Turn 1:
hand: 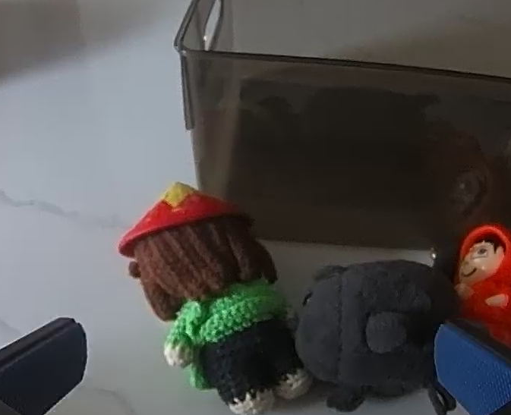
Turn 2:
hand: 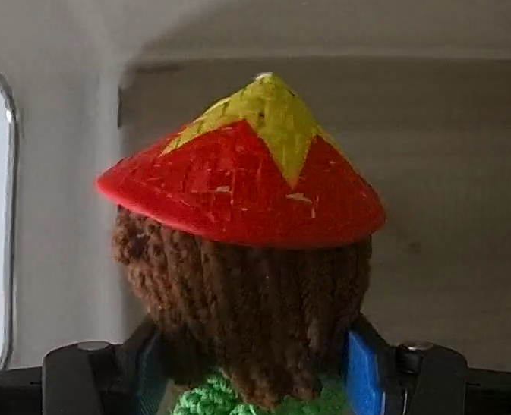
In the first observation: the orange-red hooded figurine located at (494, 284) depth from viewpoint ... 11.5 inches
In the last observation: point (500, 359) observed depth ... 8.4 inches
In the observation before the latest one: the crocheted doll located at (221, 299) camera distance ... 10.7 inches
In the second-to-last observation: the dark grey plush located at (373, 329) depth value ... 9.4 inches
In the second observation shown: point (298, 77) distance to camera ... 9.4 inches
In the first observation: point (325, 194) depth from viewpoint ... 12.3 inches
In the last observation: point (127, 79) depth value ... 9.3 inches
